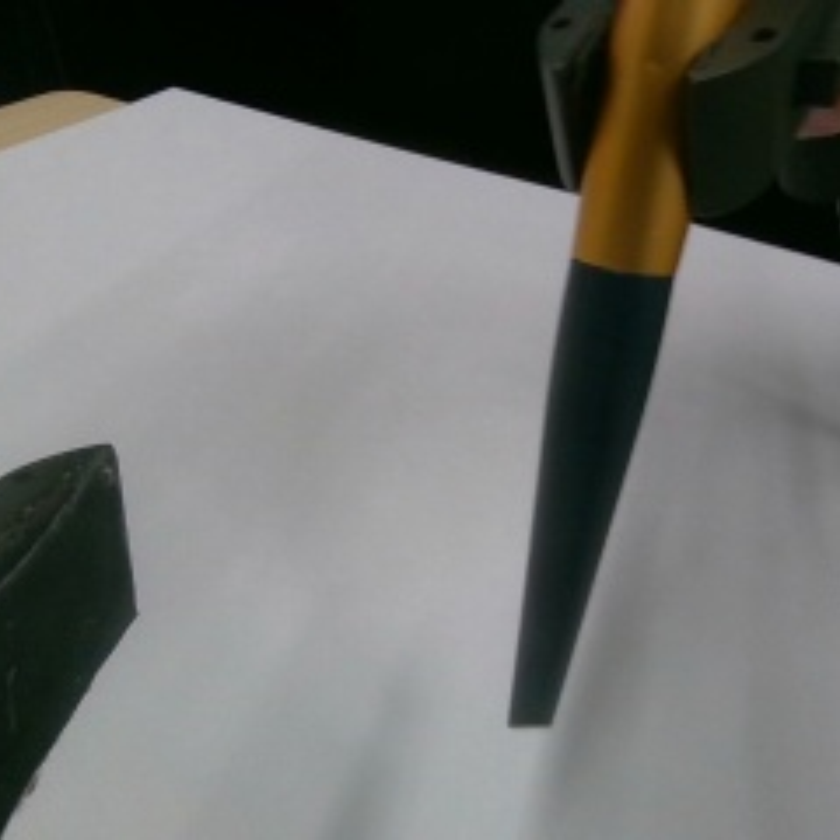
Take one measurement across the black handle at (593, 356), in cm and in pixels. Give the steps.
Actual size ≈ 1.6 cm
Opposite edges: (555, 347), (653, 370)
Size in the image = √((653 - 555)² + (370 - 347)²) = 101 px
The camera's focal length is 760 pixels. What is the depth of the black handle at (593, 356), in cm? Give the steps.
Distance = focal length · actual size / size in the image = 760 · 1.6 / 101 = 12.0 cm
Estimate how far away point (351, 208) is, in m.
0.44
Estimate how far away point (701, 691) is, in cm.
21.8
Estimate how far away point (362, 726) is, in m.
0.20
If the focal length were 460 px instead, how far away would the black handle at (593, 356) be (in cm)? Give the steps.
Distance = focal length · actual size / size in the image = 460 · 1.6 / 101 = 7.3 cm
